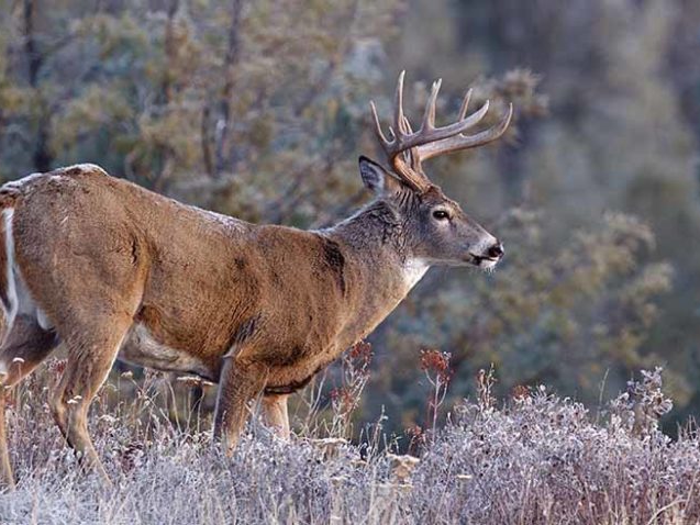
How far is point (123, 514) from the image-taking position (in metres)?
16.1

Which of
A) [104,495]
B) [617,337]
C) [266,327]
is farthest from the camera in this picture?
[617,337]

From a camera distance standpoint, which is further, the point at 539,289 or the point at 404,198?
the point at 539,289

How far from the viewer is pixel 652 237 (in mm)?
48642

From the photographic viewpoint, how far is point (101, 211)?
18567 mm

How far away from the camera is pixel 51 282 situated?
18.1 meters

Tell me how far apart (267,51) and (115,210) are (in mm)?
28631

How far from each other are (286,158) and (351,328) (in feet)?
81.3

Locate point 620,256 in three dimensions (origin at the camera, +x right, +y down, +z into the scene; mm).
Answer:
(3722, -83, 48362)

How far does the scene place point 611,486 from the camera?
1654 centimetres

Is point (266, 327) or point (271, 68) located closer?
point (266, 327)

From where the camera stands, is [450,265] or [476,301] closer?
[450,265]

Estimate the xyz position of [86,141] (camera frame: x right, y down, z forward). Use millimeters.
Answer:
(-3382, -1557, 45075)

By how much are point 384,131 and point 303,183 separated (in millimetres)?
2768

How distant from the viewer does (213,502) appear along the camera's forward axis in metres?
16.6

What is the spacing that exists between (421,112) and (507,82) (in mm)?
1182

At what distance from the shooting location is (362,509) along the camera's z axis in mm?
16500

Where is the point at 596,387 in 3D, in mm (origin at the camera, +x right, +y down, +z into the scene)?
(3509, 1778, 50081)

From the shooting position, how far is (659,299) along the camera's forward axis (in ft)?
243

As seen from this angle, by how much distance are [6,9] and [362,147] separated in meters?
6.25

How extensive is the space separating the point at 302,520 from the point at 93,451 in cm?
190

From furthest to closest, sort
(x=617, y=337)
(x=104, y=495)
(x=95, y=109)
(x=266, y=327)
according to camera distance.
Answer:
(x=617, y=337), (x=95, y=109), (x=266, y=327), (x=104, y=495)

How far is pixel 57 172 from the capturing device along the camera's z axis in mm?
18646
